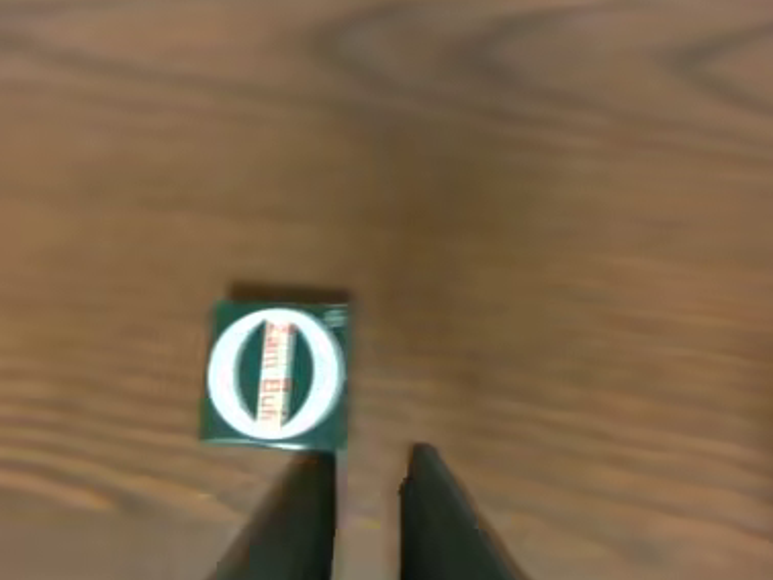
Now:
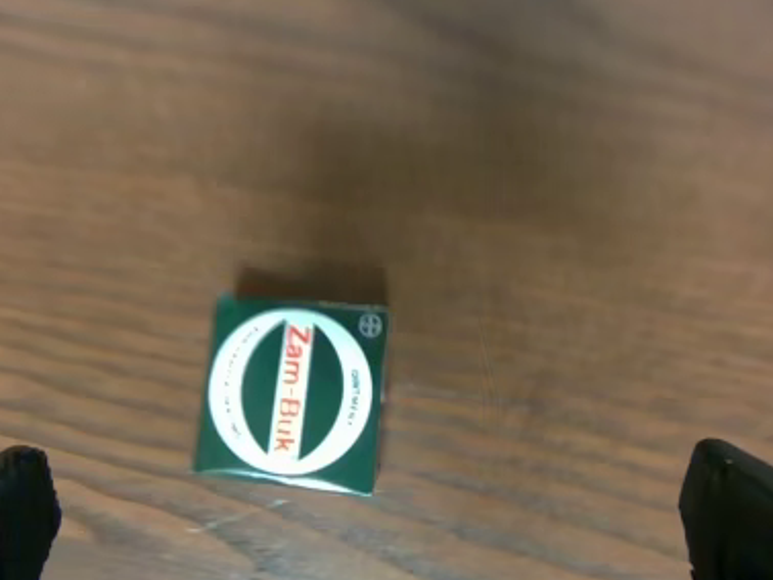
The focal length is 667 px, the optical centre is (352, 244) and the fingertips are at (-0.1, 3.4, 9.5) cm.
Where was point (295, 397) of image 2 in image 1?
[276, 377]
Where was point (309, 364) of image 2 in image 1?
[286, 351]
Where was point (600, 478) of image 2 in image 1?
[523, 435]
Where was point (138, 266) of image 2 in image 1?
[145, 284]
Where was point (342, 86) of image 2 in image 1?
[307, 133]
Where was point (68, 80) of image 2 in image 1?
[82, 138]
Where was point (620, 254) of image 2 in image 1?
[534, 255]
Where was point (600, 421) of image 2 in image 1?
[522, 389]
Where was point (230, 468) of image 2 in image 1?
[227, 438]
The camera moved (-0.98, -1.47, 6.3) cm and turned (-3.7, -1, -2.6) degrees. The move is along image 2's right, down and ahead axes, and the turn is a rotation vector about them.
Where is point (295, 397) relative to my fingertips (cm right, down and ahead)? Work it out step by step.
Match in image 1: (276, 377)
Lens distortion: small
Without the rotation = (276, 377) rotated by (3.7, 1, 2.6) degrees = (284, 329)
Parallax in y = 329 - 397 = -68 px
Pixels from centre = 329 - 244 = 85 px
Depth = (focal length * move down - pixels from centre * move ahead) / parallax = (667 * (-1.47) - 85 * 6.3) / (-68) = (-980.49 - 535.5) / (-68) = -1515.99 / (-68) = 22.3 cm
Right of the camera = (x - centre x) * depth / focal length = (295 - 352) * 22.3 / 667 = -1.9 cm
Down from the camera = (y - centre y) * depth / focal length = (397 - 244) * 22.3 / 667 = 5.1 cm
Offset = (right, down, depth) - fingertips = (-1.9, 5.1, 22.3) - (-0.1, 3.4, 9.5) = (-1.8, 1.7, 12.8) cm
Would closing now pinch that exact spot? no
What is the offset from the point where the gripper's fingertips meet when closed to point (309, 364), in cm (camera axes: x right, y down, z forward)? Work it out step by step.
Match in image 1: (286, 351)
Lens distortion: small
Without the rotation = (286, 351) rotated by (3.7, 1, 2.6) degrees = (294, 304)
Parallax in y = 304 - 364 = -60 px
Pixels from centre = 304 - 244 = 60 px
Depth = (focal length * move down - pixels from centre * move ahead) / parallax = (667 * (-1.47) - 60 * 6.3) / (-60) = (-980.49 - 378) / (-60) = -1358.49 / (-60) = 22.6 cm
Right of the camera = (x - centre x) * depth / focal length = (309 - 352) * 22.6 / 667 = -1.5 cm
Down from the camera = (y - centre y) * depth / focal length = (364 - 244) * 22.6 / 667 = 4.1 cm
Offset = (right, down, depth) - fingertips = (-1.5, 4.1, 22.6) - (-0.1, 3.4, 9.5) = (-1.4, 0.7, 13.1) cm
Would closing now pinch that exact spot? no
